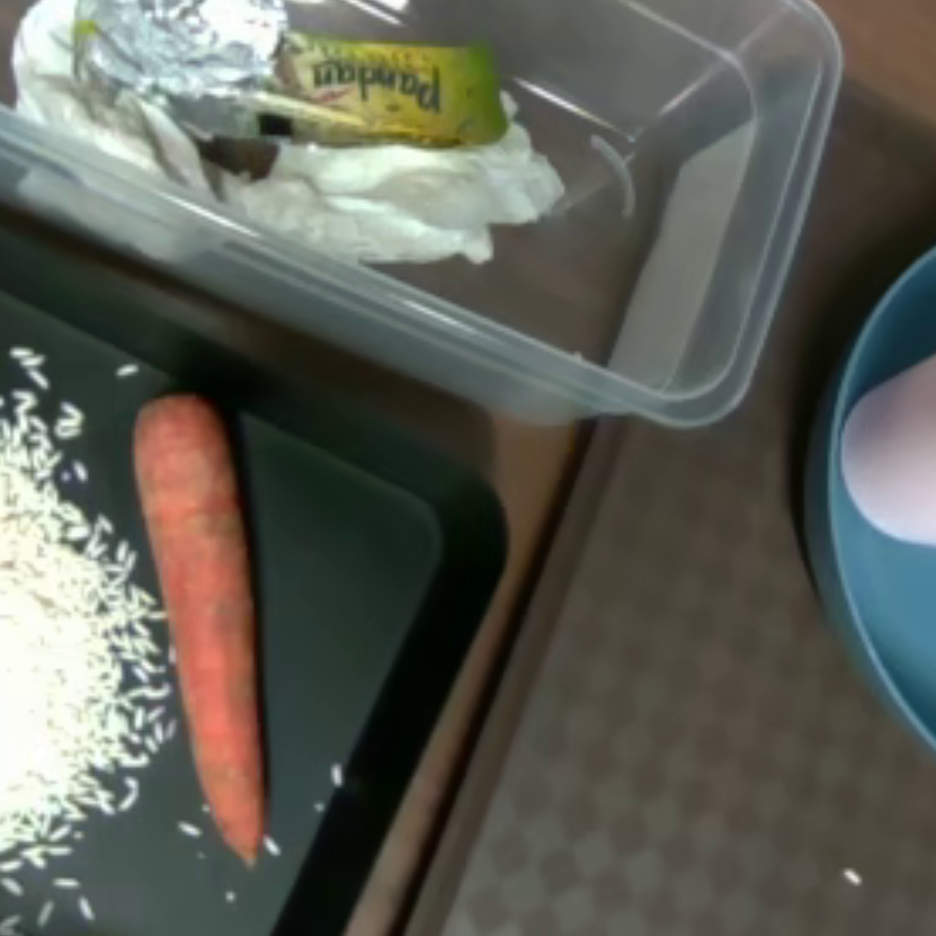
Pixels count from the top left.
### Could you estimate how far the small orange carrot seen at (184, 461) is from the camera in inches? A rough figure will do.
12 in

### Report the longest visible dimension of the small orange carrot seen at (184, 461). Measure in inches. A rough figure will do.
5 in

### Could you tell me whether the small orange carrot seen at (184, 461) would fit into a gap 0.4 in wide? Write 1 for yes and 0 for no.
0

